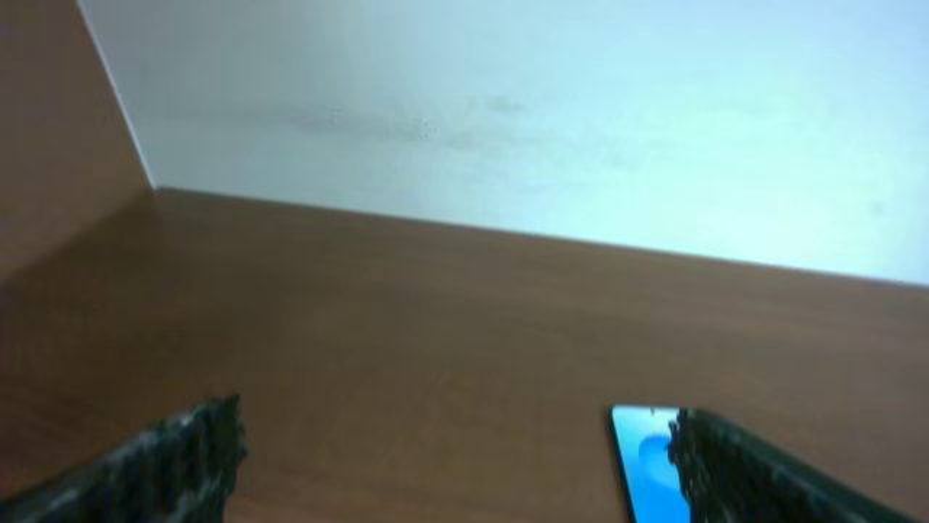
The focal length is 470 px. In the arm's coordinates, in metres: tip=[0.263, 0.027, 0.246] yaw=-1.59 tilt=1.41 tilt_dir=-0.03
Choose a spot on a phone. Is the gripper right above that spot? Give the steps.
Phone: pixel (656, 419)
Spot straight below the gripper: below the image
Error right in the image ~ 0.169 m
Error up in the image ~ 0.186 m
Image right, in the arm's axes = (cos(yaw), sin(yaw)) = (cos(-1.59), sin(-1.59)) = (-0.019, -1.000)
Image up, in the arm's axes = (-sin(yaw), cos(yaw)) = (1.000, -0.019)
Move = error right * image right + error up * image up = 0.169 * (-0.019, -1.000) + 0.186 * (1.000, -0.019) = (0.183, -0.173) m
Goal = tip + move = (0.263, 0.027) + (0.183, -0.173) = (0.446, -0.146) m
Distance to move = sqrt(0.183**2 + (-0.173)**2) = 0.252 m
Lined up (within 0.02 m)? 0.252 >= 0.02, so no
